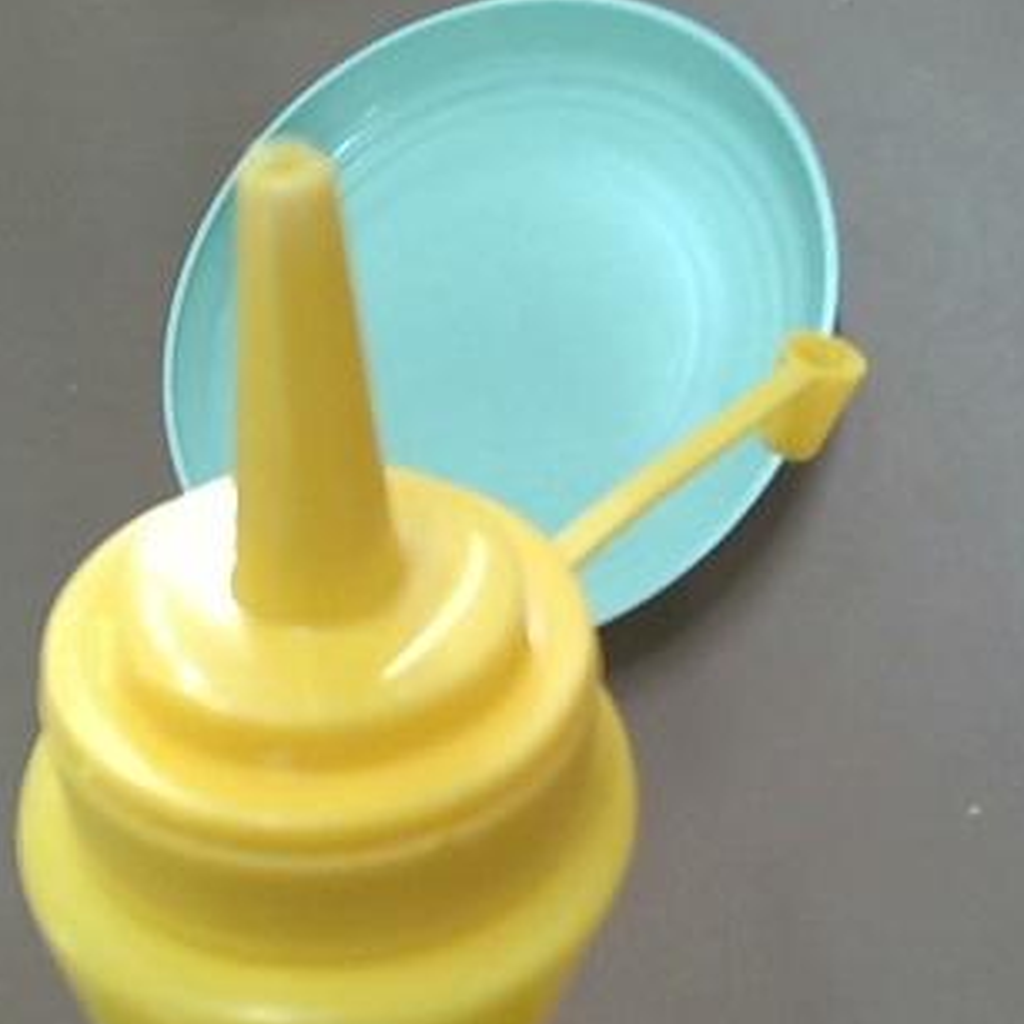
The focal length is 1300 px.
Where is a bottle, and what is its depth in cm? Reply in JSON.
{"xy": [326, 794], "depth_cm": 7.9}
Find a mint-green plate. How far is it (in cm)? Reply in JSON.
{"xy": [520, 259], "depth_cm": 38.4}
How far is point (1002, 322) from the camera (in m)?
0.335
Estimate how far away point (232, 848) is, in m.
0.078
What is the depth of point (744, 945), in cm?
32.5
